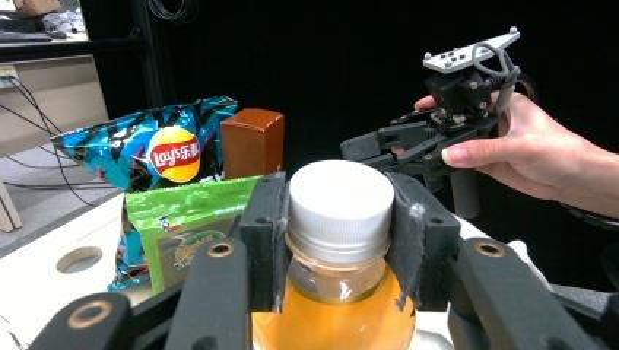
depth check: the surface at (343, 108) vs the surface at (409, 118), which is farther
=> The surface at (343, 108).
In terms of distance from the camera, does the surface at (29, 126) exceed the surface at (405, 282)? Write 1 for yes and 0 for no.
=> 1
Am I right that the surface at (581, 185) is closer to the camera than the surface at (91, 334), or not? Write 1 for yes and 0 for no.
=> 0
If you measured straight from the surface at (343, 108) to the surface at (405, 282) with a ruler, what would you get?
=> 1039 mm.
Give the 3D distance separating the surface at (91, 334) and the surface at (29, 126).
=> 1711 mm.
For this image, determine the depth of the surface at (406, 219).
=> 78 mm.
